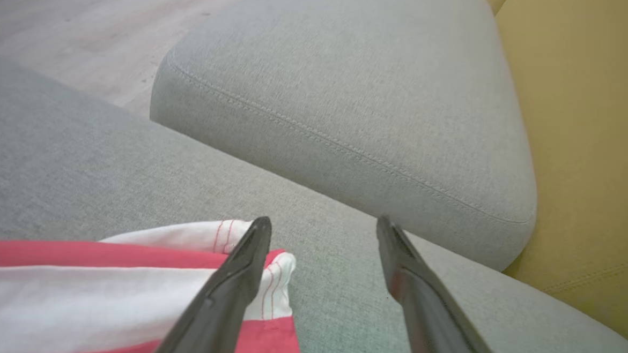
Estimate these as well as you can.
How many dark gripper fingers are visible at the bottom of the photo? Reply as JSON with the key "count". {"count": 2}
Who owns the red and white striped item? Can't tell from the photo
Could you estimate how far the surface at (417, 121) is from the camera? 0.339 m
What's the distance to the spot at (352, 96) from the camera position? 0.340 m
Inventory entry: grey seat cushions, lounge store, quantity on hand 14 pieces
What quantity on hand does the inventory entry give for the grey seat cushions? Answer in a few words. 14 pieces
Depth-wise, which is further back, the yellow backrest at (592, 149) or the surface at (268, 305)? the yellow backrest at (592, 149)
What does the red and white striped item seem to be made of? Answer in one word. Fabric
